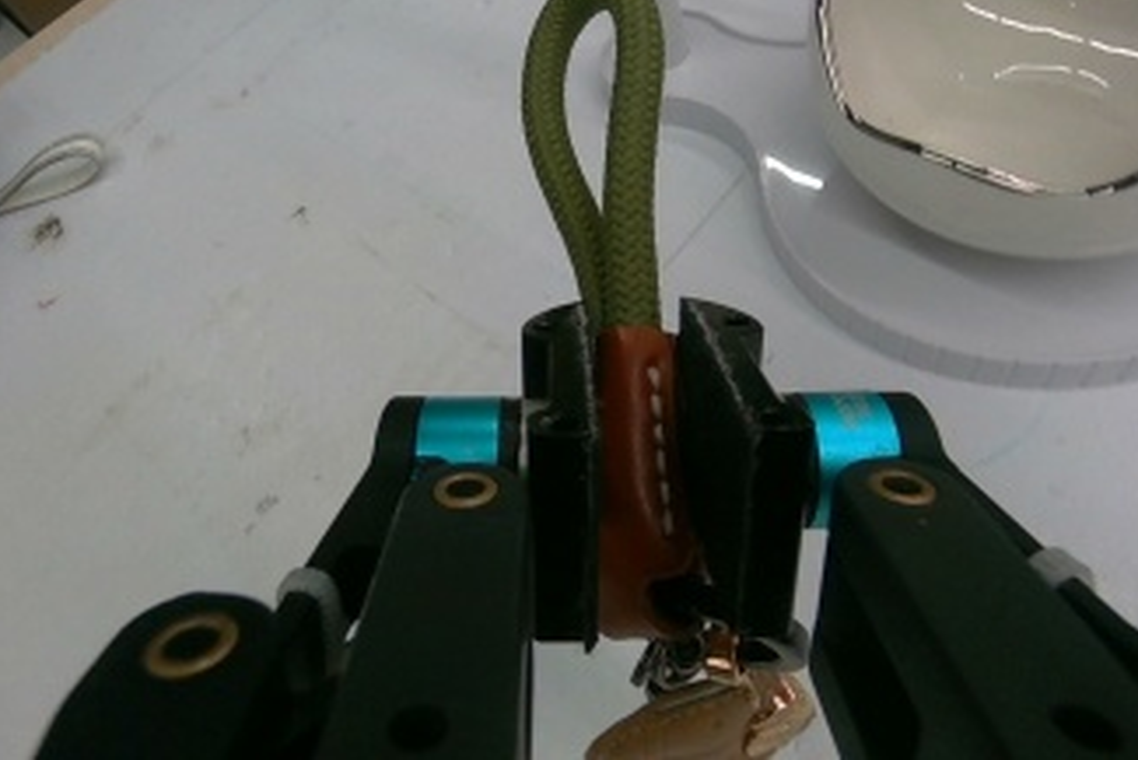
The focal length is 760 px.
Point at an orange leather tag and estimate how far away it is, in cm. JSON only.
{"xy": [646, 541], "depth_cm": 9.0}
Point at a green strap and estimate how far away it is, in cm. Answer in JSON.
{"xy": [632, 267], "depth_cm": 10.8}
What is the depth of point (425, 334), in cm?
29.9
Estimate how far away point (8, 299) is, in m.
0.377
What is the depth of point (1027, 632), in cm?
5.2
